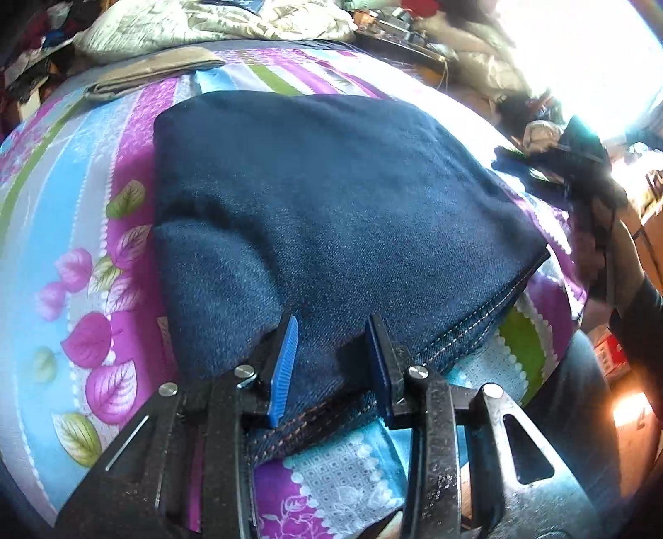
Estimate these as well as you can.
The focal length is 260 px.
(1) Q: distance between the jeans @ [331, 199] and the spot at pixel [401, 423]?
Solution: 5 inches
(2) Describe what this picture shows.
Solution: A black gripper with blue pads is in front of folded dark blue denim on a colourful striped, leaf-patterned bed cover, while a person's hand holds a black device on the right.
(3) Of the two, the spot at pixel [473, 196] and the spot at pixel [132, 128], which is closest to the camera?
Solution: the spot at pixel [473, 196]
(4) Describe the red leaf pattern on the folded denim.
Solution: The folded denim is plain dark blue with no leaf pattern on it.
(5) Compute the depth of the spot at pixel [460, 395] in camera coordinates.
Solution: 3 inches
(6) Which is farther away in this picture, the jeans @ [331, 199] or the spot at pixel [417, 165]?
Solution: the spot at pixel [417, 165]
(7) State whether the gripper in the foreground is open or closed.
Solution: It is open.
